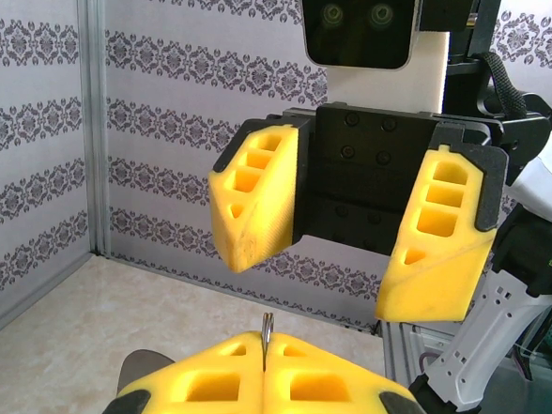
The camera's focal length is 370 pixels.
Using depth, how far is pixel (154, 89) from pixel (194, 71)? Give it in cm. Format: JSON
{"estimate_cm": 10.0}
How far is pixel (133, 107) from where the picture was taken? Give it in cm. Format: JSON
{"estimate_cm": 79.6}
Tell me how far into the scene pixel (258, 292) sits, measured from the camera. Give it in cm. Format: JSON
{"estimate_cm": 91.3}
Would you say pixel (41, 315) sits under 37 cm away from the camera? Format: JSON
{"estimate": false}
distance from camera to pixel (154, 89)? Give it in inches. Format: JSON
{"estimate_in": 30.4}
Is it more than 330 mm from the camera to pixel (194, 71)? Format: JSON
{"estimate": true}
